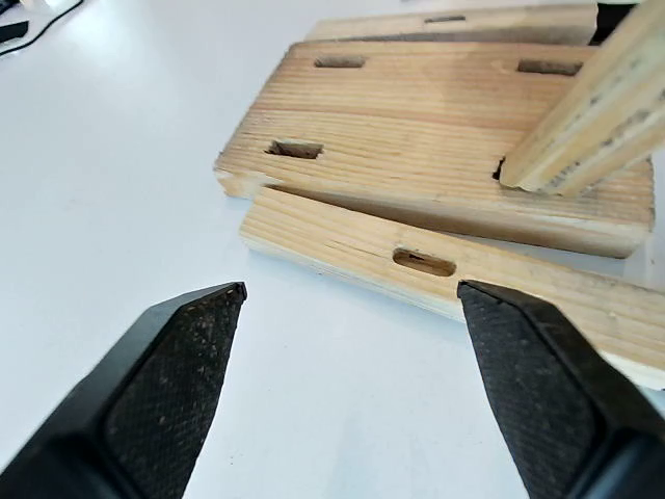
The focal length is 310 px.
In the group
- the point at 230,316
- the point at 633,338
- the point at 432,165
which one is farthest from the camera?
the point at 432,165

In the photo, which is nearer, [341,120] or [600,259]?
[600,259]

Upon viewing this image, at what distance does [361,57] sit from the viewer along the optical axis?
234 millimetres

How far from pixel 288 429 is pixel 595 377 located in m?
0.134

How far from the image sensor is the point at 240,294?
9.8 centimetres

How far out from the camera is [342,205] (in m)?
0.190

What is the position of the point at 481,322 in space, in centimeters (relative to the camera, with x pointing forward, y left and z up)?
(8.5, -3.8, -1.4)

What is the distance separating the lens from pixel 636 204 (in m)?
0.141

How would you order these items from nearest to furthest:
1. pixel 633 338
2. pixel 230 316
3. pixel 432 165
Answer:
1. pixel 230 316
2. pixel 633 338
3. pixel 432 165

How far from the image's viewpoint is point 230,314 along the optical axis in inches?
3.56

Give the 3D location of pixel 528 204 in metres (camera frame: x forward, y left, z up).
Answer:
(0.151, -0.090, 0.031)

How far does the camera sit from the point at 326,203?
0.194 metres

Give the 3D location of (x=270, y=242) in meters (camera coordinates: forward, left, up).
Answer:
(0.184, 0.041, 0.015)

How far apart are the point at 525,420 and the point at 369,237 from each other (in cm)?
11.7

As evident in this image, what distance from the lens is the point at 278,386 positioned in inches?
6.45

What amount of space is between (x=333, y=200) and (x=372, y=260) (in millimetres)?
50

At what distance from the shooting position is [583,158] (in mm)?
124

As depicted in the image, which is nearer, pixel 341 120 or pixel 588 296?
pixel 588 296

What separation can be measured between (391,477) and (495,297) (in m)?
0.102

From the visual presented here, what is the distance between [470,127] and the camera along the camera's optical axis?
17.9 cm

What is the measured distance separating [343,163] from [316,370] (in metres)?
0.119

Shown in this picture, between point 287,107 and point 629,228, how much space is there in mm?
211
